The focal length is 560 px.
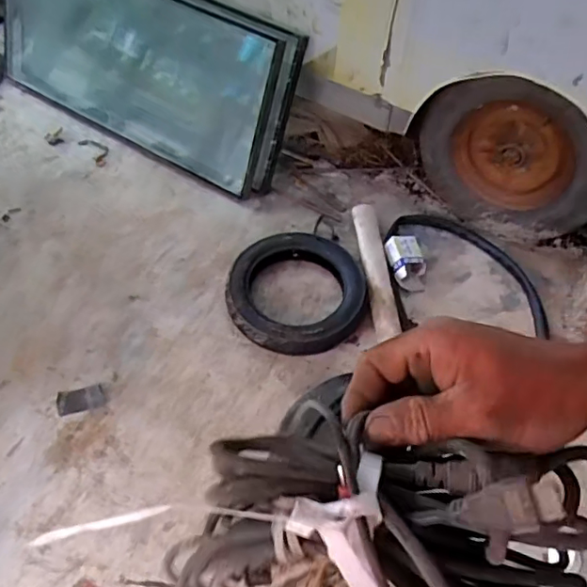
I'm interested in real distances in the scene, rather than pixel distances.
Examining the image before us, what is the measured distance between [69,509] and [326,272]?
831 millimetres

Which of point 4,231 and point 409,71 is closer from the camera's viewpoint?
point 409,71

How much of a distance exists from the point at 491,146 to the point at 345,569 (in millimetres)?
1438

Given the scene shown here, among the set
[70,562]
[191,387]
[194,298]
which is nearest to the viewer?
[70,562]

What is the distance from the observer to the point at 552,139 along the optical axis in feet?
4.553

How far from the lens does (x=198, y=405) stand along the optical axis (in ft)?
4.198

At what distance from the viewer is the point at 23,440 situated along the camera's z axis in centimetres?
123.9

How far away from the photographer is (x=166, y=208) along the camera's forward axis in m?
1.619

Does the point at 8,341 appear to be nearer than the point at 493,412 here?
No

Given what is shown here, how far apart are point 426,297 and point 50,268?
1018mm

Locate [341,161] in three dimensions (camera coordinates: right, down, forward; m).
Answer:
(0.154, -0.420, 1.770)

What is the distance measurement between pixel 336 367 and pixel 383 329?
149 mm

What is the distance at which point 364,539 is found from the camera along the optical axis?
25.1cm

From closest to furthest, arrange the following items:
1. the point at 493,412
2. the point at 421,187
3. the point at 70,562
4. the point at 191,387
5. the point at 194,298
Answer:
the point at 493,412 → the point at 70,562 → the point at 191,387 → the point at 194,298 → the point at 421,187

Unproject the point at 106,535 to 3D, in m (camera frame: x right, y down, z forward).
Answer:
(-0.371, 0.481, 1.104)

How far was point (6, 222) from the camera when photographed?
160.2 centimetres

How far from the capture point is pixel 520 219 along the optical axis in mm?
1553

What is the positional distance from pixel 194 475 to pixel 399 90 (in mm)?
1044

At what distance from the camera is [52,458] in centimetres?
121.5

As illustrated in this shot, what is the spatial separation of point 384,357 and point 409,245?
3.968 ft

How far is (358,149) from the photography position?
176.2 centimetres

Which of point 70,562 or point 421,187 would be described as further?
point 421,187

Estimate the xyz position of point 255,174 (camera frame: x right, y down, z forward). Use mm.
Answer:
(-114, -357, 1668)
